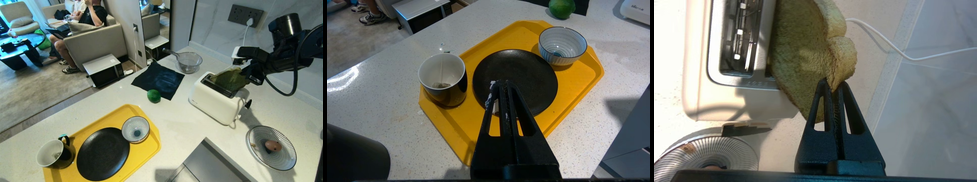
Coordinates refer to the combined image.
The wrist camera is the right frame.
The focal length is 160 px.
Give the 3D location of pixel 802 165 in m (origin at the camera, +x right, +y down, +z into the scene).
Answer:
(-0.006, 0.031, 0.069)

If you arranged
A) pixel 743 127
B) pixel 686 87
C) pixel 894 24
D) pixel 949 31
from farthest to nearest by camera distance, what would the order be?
1. pixel 894 24
2. pixel 949 31
3. pixel 743 127
4. pixel 686 87

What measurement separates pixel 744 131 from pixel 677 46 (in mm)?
185

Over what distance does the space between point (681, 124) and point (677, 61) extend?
0.366 feet

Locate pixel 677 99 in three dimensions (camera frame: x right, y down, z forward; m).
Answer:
(-0.234, 0.014, 0.273)

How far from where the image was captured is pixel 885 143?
0.52 meters

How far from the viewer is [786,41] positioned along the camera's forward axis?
158mm

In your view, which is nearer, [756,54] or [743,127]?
[756,54]

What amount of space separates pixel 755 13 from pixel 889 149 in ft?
1.71

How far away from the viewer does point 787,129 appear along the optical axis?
410mm

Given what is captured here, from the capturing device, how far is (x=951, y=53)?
41.2 centimetres

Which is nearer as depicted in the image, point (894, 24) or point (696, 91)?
point (696, 91)

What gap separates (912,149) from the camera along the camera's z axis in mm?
455

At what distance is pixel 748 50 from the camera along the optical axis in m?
0.16

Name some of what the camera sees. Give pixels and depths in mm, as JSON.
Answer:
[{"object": "bread", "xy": [802, 50], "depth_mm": 142}]

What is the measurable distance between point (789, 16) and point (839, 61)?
8.3cm

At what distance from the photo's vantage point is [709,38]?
0.14 meters

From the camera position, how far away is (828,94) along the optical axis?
4.08 inches
